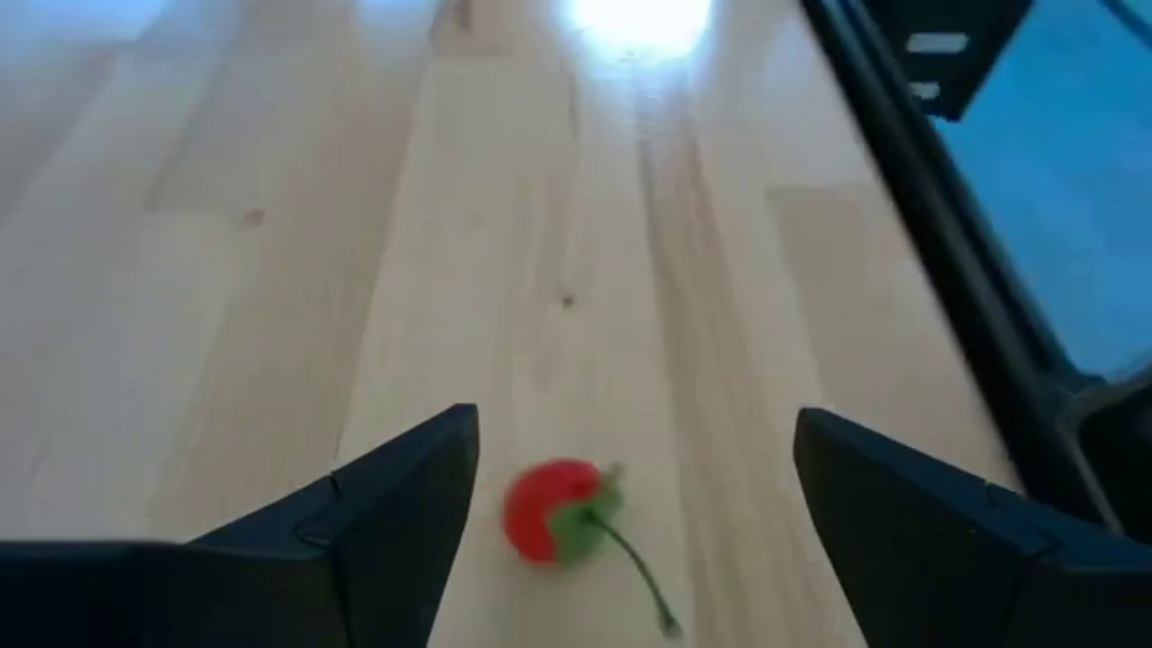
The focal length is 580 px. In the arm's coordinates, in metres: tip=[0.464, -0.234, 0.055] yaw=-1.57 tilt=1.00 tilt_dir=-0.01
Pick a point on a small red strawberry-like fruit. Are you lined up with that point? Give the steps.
Small red strawberry-like fruit: at (544, 510)
Going straight down, the gripper lands at: (617, 521)
Gap right in the picture ~ -0.019 m
Gap up in the picture ~ 0.001 m
Picture right, in the arm's axes = (cos(yaw), sin(yaw)) = (cos(-1.57), sin(-1.57)) = (0.001, -1.000)
Picture up, in the arm's axes = (-sin(yaw), cos(yaw)) = (1.000, 0.001)
Move = gap right * picture right + gap up * picture up = -0.019 * (0.001, -1.000) + 0.001 * (1.000, 0.001) = (0.001, 0.019) m
Goal = tip + move = (0.464, -0.234) + (0.001, 0.019) = (0.465, -0.215) m
Distance to move = sqrt(0.001**2 + 0.019**2) = 0.019 m
Lined up (within 0.02 m)? 0.019 < 0.02, so yes
